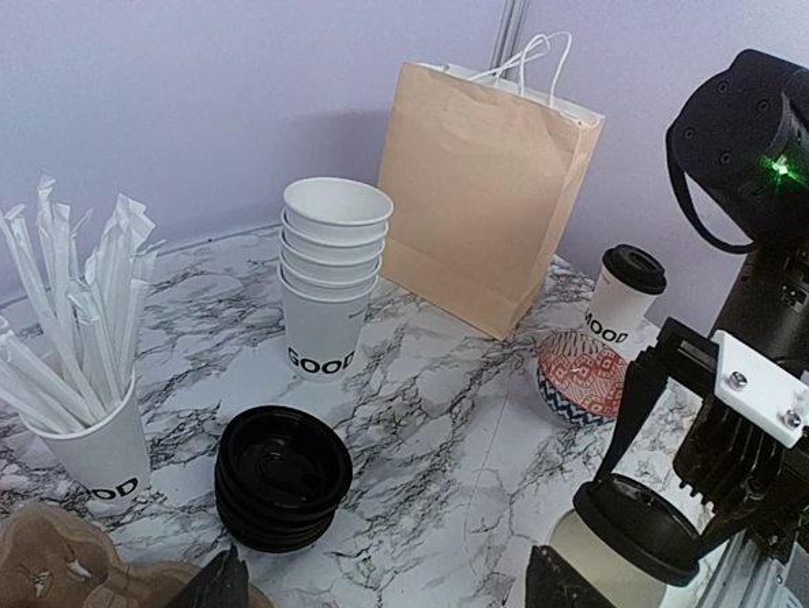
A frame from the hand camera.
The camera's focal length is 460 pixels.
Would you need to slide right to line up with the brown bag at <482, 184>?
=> Yes.
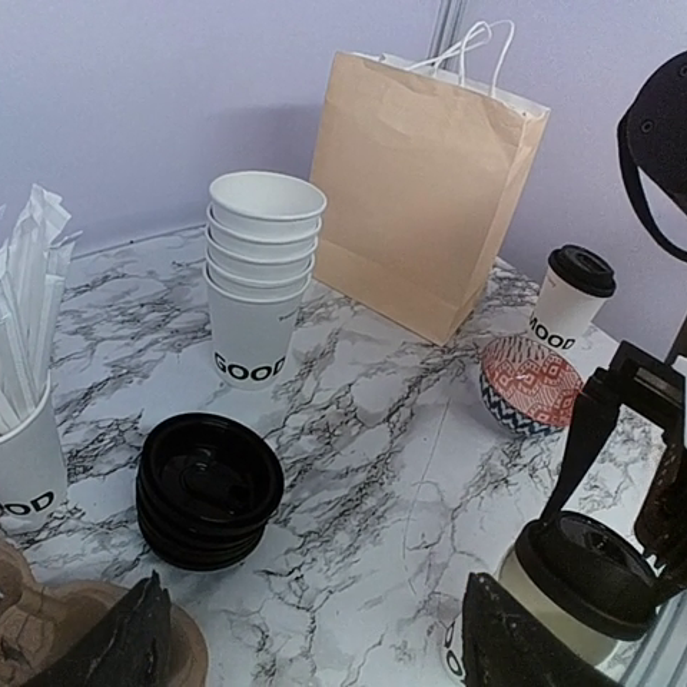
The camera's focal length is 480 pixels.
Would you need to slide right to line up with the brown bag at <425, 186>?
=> Yes.
